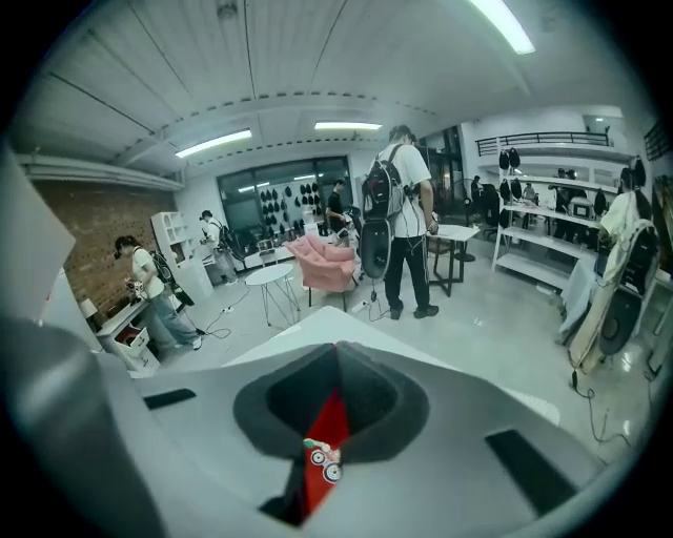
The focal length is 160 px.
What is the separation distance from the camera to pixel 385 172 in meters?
1.006

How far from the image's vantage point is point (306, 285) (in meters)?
1.927

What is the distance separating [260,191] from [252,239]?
4.202 ft

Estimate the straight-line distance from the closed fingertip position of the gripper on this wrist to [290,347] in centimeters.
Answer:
44.6

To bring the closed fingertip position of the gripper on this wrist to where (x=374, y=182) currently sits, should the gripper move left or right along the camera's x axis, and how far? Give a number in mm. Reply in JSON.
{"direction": "right", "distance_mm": 312}

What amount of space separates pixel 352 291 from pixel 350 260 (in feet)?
1.499

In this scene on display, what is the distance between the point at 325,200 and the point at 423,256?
3729mm

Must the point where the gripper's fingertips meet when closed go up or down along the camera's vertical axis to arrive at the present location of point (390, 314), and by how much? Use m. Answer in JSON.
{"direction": "down", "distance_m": 0.463}

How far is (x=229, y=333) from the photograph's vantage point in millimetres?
1694

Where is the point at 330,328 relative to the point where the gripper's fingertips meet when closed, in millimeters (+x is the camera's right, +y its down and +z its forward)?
(-8, 165, 429)

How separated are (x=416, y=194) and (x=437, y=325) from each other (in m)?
1.225

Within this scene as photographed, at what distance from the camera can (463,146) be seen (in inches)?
191.48

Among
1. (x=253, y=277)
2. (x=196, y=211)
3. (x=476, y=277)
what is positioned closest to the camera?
(x=253, y=277)

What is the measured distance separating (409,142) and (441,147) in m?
6.683

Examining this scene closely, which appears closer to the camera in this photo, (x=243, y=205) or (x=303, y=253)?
(x=303, y=253)

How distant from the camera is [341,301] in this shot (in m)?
2.042

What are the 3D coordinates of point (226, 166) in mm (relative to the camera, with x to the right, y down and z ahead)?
(-2706, -2504, 3123)

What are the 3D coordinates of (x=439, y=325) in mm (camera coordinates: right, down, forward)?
(1023, 578, 1345)

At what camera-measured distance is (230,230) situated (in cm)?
371.8

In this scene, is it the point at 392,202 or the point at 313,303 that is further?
the point at 313,303

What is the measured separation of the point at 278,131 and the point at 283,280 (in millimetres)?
3009

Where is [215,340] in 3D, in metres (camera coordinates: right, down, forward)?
(-1.475, 0.919, 1.575)

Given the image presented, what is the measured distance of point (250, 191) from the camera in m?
3.660

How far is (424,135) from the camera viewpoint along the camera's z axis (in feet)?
9.548

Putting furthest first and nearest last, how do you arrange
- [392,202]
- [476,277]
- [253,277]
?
[476,277]
[253,277]
[392,202]

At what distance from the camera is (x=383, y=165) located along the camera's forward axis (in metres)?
1.002

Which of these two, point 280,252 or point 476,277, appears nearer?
point 476,277
